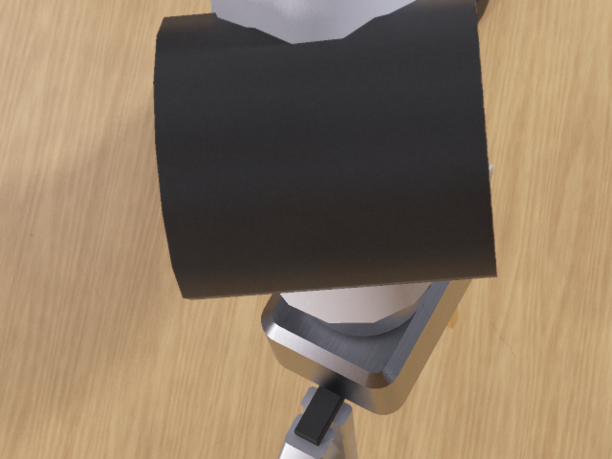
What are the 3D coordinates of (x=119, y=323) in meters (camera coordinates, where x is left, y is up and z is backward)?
(0.099, -0.050, -1.180)

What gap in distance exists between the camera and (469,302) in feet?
3.815

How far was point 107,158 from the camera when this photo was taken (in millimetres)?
1206

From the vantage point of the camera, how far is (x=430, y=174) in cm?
58.2

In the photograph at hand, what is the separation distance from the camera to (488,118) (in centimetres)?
118.9

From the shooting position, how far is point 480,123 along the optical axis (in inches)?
22.78

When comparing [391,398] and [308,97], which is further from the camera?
[391,398]

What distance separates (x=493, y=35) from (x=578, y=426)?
0.712ft

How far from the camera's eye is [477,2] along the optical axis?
1.174m

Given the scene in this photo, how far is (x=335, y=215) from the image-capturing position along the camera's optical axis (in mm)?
588

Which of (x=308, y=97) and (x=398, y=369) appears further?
(x=398, y=369)

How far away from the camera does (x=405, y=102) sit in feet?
1.909

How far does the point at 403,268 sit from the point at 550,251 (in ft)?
1.878

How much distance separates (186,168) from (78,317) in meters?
0.606

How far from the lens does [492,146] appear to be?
118.5cm

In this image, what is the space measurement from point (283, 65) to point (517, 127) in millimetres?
608

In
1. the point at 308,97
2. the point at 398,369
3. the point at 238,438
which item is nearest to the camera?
the point at 308,97

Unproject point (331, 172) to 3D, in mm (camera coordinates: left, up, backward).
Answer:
(-7, 15, -584)

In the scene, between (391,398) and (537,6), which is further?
(537,6)

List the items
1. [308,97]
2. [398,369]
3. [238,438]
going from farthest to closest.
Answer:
[238,438] > [398,369] > [308,97]

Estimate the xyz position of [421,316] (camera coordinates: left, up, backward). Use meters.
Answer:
(-0.037, -0.028, -0.726)

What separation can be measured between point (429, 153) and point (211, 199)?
0.192 ft

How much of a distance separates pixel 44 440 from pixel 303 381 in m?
0.139
